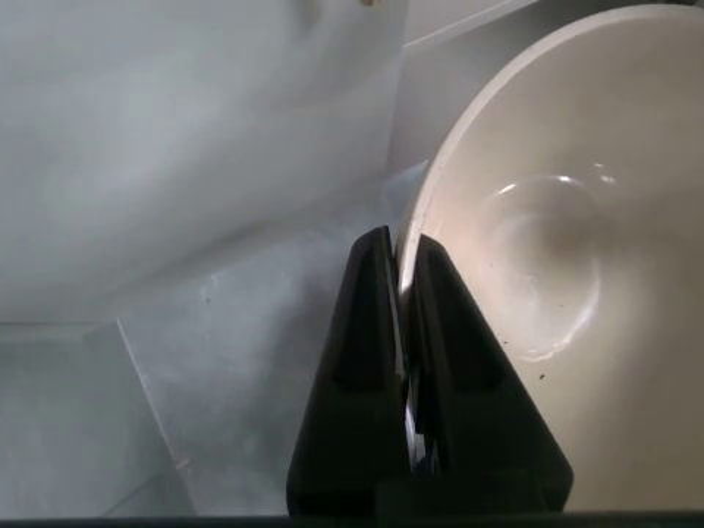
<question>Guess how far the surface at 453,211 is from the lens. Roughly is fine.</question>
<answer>I'd say 146 mm.</answer>
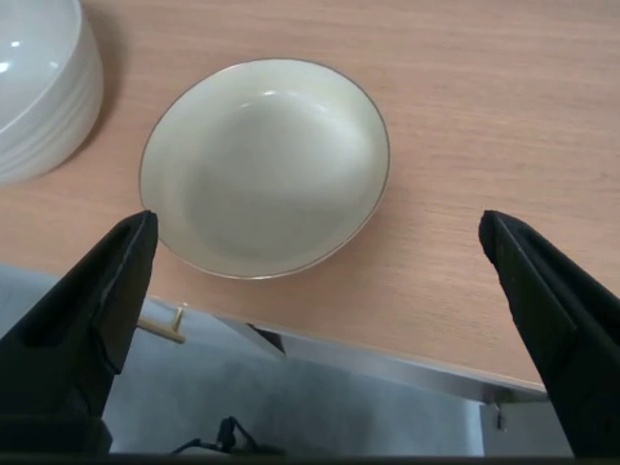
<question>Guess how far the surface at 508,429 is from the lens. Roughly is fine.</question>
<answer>I'd say 668 mm.</answer>
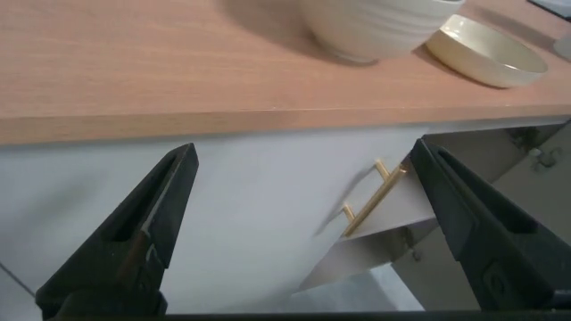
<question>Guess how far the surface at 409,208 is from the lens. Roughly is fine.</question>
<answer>I'd say 711 mm.</answer>
